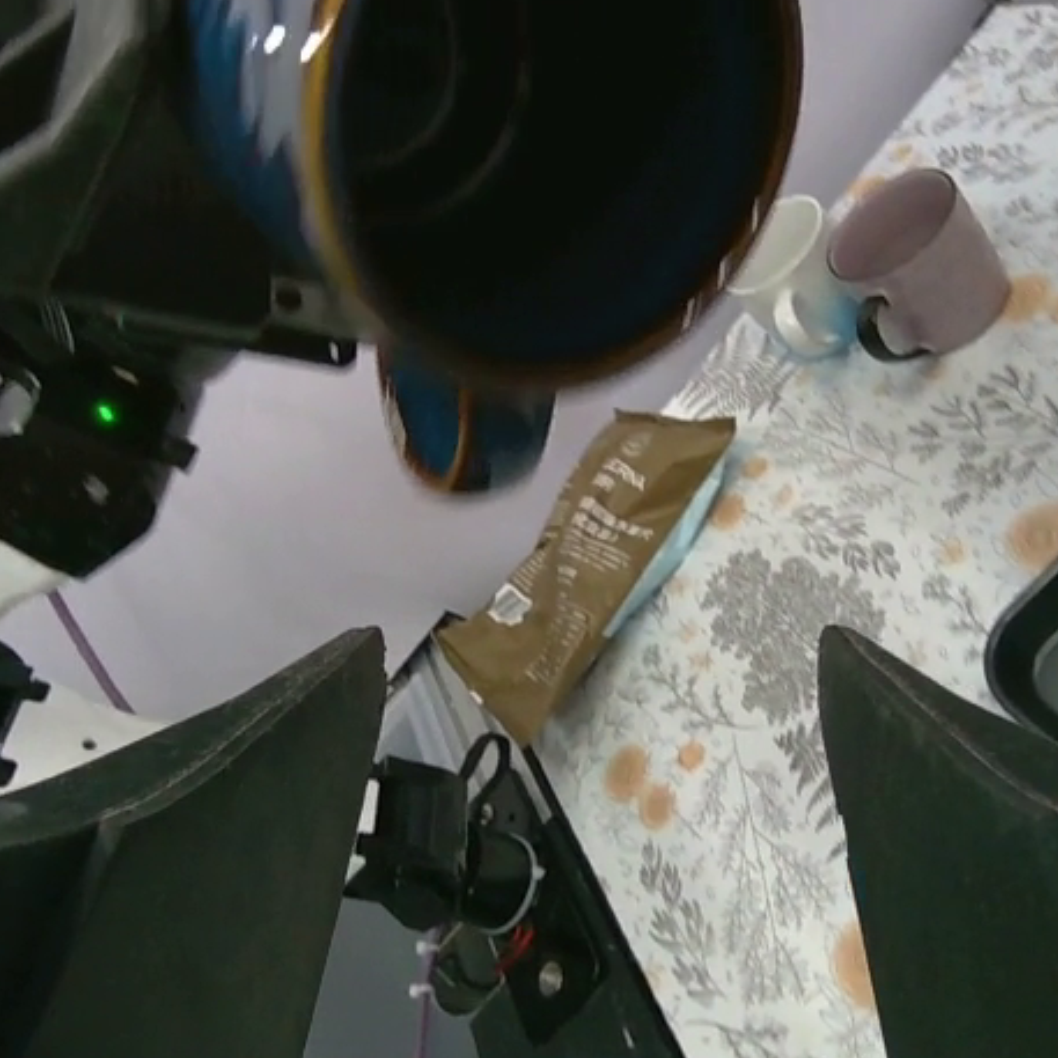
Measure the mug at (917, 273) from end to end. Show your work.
Real size ≈ 11.5 cm
Edge pixels: (875, 190), (954, 347)
Apparent size = √((954 − 875)² + (347 − 190)²) = 176 px
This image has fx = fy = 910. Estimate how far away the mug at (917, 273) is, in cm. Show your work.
Distance = focal length × real size / apparent size = 910 × 11.5 / 176 = 59.5 cm
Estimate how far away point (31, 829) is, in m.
0.068
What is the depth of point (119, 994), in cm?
7.0
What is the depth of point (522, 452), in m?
0.133
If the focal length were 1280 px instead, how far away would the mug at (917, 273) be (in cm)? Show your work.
Distance = focal length × real size / apparent size = 1280 × 11.5 / 176 = 83.6 cm
